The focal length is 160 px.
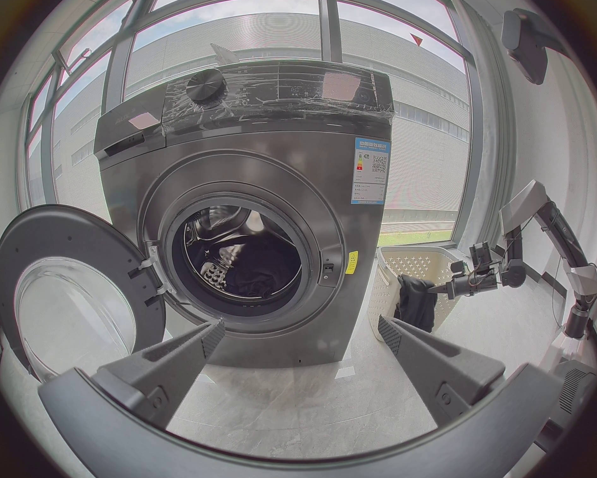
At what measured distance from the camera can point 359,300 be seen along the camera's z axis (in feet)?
1.23

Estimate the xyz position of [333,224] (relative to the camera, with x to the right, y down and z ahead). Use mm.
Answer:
(62, -26, 287)

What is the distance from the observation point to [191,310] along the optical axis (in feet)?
1.20

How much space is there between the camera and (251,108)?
188 millimetres

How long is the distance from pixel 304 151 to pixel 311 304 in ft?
1.06

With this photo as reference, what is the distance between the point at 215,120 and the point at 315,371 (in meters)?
0.75

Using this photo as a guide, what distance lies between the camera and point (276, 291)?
43.7 centimetres

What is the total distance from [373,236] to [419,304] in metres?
0.33

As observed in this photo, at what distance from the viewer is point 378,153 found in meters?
0.23

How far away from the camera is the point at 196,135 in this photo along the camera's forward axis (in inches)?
7.87

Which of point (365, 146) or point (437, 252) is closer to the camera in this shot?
point (365, 146)

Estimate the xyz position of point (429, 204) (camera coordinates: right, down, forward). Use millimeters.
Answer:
(1089, -282, 1126)

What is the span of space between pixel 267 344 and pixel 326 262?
1.045ft

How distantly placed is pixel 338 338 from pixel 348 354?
21.1cm

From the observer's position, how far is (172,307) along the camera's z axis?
0.35 metres

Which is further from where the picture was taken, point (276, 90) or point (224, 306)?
point (224, 306)

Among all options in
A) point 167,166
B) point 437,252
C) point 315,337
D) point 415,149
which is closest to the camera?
point 167,166

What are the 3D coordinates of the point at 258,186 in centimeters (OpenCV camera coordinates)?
(-6.5, -8.5, 25.5)

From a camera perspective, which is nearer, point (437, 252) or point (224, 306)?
point (224, 306)

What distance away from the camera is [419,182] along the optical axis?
103.5 cm

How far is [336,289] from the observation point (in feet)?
1.16

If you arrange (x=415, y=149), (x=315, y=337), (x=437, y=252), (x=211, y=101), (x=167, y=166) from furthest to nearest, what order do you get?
(x=415, y=149), (x=437, y=252), (x=315, y=337), (x=167, y=166), (x=211, y=101)

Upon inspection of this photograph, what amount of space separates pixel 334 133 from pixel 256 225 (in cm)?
36.9
